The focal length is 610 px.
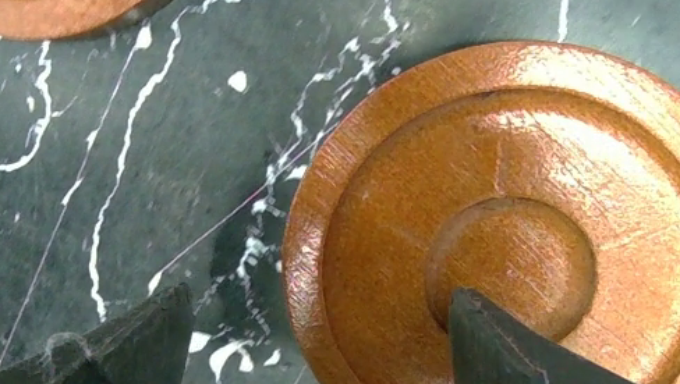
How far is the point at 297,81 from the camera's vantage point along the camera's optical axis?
15.1 centimetres

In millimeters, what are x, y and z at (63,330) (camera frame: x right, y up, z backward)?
(-82, -41, -177)

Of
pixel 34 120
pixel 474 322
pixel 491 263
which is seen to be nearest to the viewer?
pixel 474 322

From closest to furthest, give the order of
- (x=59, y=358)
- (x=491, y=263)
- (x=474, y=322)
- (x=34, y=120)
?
(x=59, y=358) → (x=474, y=322) → (x=491, y=263) → (x=34, y=120)

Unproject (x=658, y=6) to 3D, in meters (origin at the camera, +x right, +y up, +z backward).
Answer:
(0.070, 0.041, -0.134)

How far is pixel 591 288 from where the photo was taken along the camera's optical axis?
138 mm

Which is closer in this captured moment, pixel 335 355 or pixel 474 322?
pixel 474 322

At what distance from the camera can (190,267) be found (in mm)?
166

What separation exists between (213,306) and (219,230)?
0.88 inches

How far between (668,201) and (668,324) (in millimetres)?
29

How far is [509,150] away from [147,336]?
86mm

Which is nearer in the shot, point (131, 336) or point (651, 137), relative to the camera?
point (131, 336)

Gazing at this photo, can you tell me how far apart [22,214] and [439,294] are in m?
0.12

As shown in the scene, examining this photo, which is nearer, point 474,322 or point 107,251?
point 474,322

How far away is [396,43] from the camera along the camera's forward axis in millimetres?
145

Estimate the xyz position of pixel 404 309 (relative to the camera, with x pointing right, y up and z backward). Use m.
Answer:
(0.016, -0.029, -0.148)

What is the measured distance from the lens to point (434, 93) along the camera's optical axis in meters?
0.13

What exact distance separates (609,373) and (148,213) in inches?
4.79

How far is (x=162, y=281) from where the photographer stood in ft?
0.55

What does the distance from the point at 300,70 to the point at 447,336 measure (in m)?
0.07

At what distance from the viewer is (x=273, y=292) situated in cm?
16.3

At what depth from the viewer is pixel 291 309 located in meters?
0.15

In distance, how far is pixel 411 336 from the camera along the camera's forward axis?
0.488 ft
